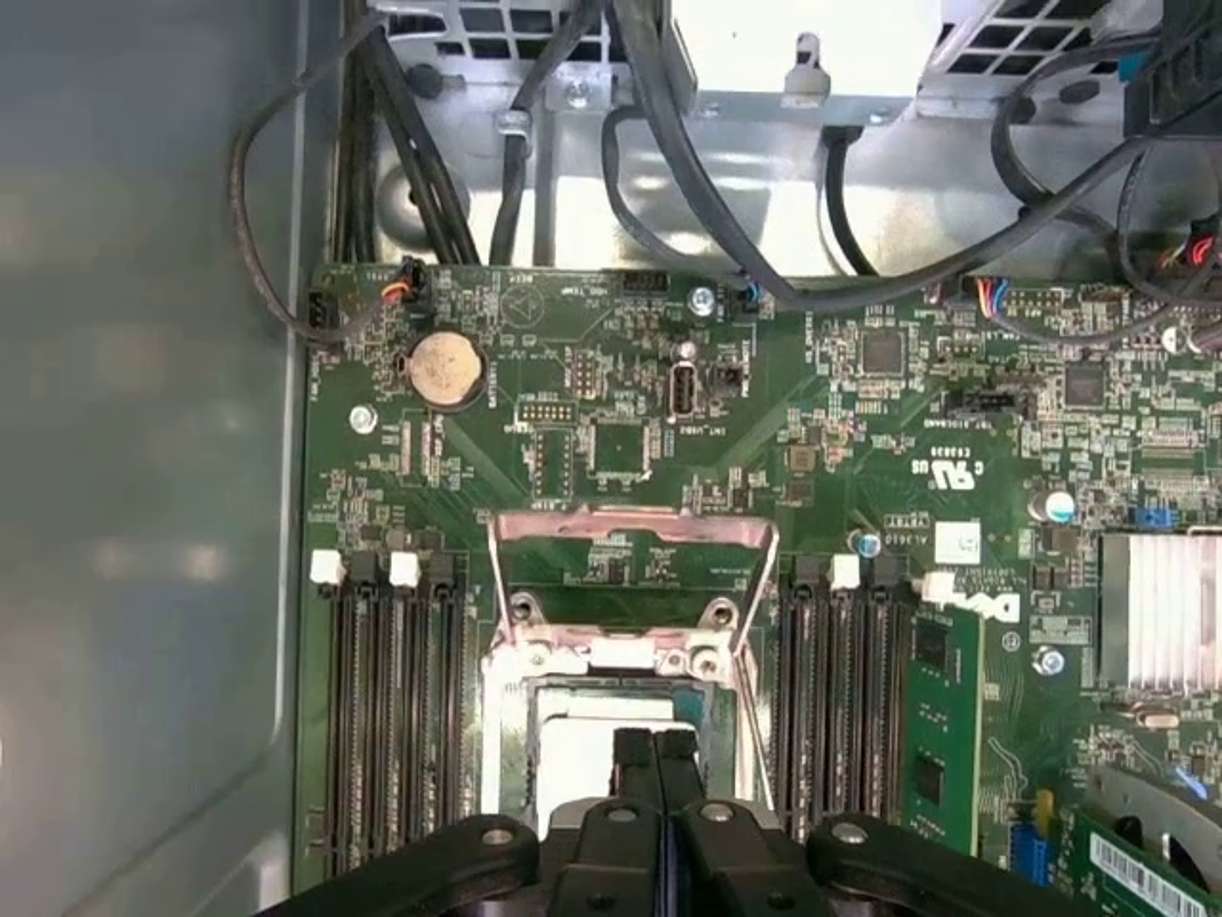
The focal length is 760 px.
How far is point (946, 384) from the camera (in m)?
0.21
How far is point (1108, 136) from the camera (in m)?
0.23
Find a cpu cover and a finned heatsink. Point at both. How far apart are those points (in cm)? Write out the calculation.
Cpu cover: pixel (634, 522), depth ≈ 20.7 cm
Finned heatsink: pixel (1165, 612), depth ≈ 19.7 cm
Difference across the image ≈ 14.1 cm
Depth difference = 20.7 - 19.7 = 1.0 cm
Straight-line distance = √(difference across the image² + depth difference²) = √(14.1² + 1.0²) = 14.1 cm
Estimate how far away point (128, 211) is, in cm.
13.3
